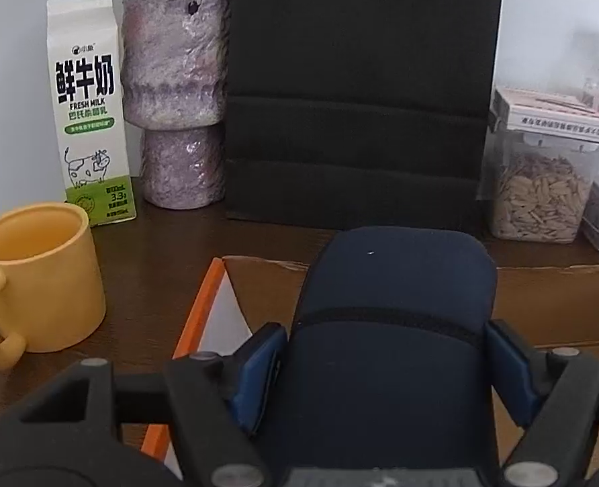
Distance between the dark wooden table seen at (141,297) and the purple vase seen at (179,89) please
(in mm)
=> It's about 204 millimeters.
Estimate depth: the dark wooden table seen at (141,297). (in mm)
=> The depth is 393 millimeters.
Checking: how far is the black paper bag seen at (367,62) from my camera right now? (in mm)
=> The camera is 434 millimeters from the black paper bag seen at (367,62).
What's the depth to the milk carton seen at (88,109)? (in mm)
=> About 445 millimeters.
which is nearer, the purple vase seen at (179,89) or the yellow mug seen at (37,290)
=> The yellow mug.
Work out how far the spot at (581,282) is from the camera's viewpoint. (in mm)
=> Maybe 301 millimeters.
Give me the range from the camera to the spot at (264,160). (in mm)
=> 494 millimeters, roughly.
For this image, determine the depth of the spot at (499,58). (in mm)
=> About 507 millimeters.
